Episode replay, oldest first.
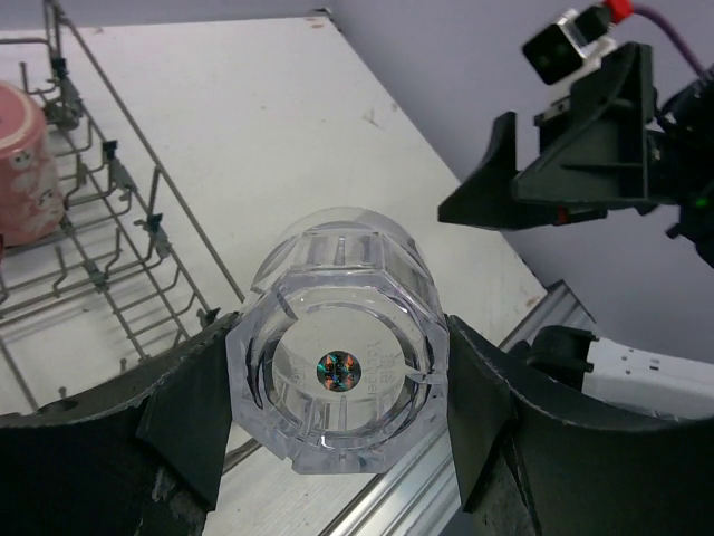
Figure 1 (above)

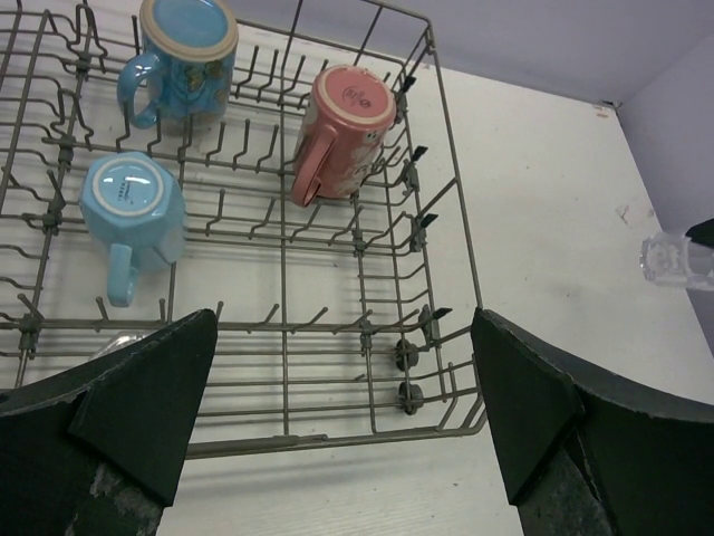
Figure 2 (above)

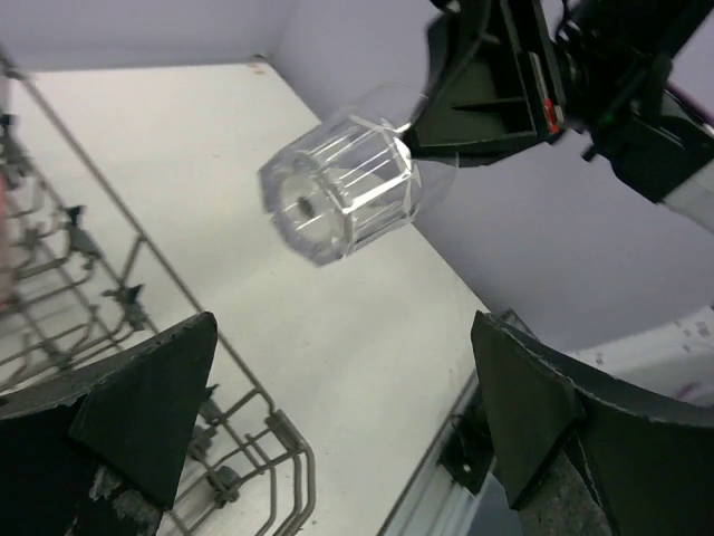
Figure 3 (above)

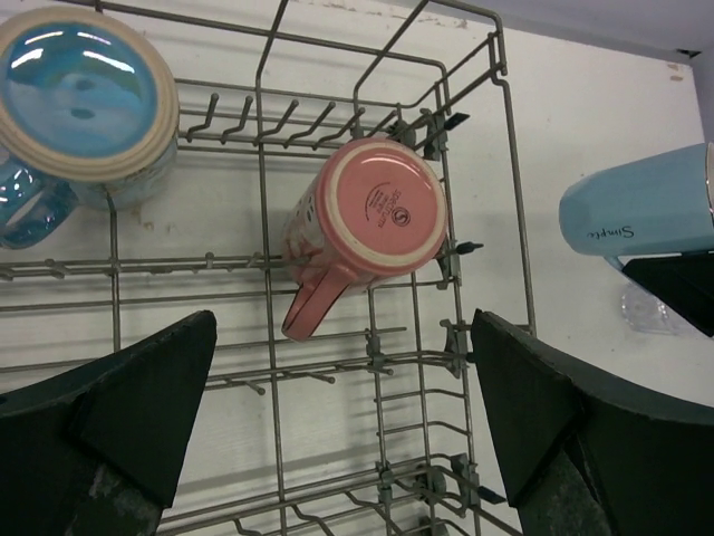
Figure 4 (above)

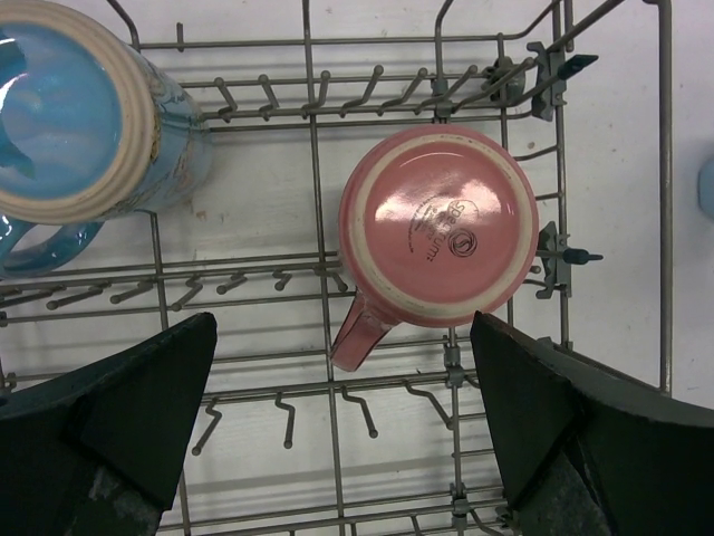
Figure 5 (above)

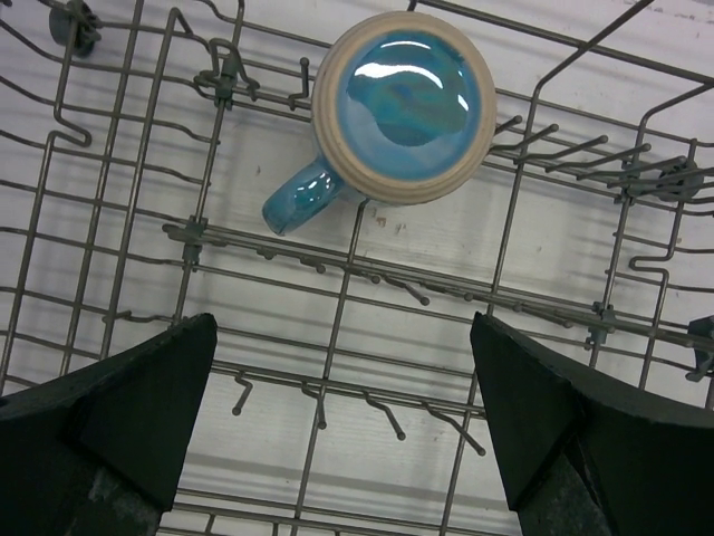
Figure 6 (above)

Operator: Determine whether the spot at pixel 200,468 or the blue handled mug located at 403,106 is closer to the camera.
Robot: Out of the spot at pixel 200,468 and the blue handled mug located at 403,106, closest to the camera is the blue handled mug located at 403,106.
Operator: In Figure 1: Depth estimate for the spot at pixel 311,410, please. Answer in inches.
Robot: By my estimate, the spot at pixel 311,410 is 5.1 in from the camera.
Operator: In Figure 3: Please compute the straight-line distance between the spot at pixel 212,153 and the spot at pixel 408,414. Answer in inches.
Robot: Straight-line distance, the spot at pixel 212,153 to the spot at pixel 408,414: 18.6 in.
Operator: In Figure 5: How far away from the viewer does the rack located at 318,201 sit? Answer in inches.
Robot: In camera coordinates, the rack located at 318,201 has a depth of 11.4 in.
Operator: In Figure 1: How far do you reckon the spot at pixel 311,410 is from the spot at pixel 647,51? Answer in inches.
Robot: Going straight from the spot at pixel 311,410 to the spot at pixel 647,51 covers 11.4 in.
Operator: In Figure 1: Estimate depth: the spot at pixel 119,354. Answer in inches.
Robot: The spot at pixel 119,354 appears at a camera distance of 16.8 in.
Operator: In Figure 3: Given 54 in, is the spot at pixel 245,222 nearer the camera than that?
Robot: yes
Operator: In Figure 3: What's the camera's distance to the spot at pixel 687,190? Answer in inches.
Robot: The distance between the lens and the spot at pixel 687,190 is 12.5 in.
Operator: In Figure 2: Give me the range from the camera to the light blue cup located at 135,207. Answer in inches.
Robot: The light blue cup located at 135,207 appears at a camera distance of 12.5 in.
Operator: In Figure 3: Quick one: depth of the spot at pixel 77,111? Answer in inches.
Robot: Looking through the camera, the spot at pixel 77,111 is about 21.8 in away.
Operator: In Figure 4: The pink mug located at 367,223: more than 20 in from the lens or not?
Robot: no
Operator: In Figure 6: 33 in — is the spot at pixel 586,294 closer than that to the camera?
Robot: yes
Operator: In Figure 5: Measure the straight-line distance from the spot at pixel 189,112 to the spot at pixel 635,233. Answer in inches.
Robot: distance from the spot at pixel 189,112 to the spot at pixel 635,233 is roughly 13.7 in
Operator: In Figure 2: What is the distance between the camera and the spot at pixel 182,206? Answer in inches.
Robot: Measured from the camera, the spot at pixel 182,206 is 14.1 in away.
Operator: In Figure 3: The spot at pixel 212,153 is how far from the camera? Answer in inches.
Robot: The estimated depth of the spot at pixel 212,153 from the camera is 25.6 in.
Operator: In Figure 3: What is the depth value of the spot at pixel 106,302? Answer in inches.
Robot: Along the camera's viewing axis, the spot at pixel 106,302 is 17.5 in out.
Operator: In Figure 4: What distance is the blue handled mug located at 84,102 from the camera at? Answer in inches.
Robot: Relative to the camera, the blue handled mug located at 84,102 sits at a depth of 7.9 in.
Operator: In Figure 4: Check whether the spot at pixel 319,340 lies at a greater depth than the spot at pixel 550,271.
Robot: no
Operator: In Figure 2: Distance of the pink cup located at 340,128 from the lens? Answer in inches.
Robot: The pink cup located at 340,128 appears at a camera distance of 16.0 in.
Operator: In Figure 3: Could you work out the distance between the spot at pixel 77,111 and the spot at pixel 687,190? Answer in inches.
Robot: The Euclidean distance from the spot at pixel 77,111 to the spot at pixel 687,190 measures 26.3 in.
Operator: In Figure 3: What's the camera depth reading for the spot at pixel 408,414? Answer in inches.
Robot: The spot at pixel 408,414 sits 23.1 in from the camera.
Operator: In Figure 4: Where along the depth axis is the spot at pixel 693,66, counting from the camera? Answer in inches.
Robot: Along the camera's viewing axis, the spot at pixel 693,66 is 28.5 in out.
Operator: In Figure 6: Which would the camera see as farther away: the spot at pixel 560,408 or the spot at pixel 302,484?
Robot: Out of the spot at pixel 560,408 and the spot at pixel 302,484, the one further from the camera is the spot at pixel 302,484.
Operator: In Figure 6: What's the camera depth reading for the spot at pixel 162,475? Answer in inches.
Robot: The depth at the spot at pixel 162,475 is 4.3 in.
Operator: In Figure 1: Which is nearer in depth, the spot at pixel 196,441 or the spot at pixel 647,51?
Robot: Of the two, the spot at pixel 196,441 and the spot at pixel 647,51, the one nearest the camera is the spot at pixel 196,441.
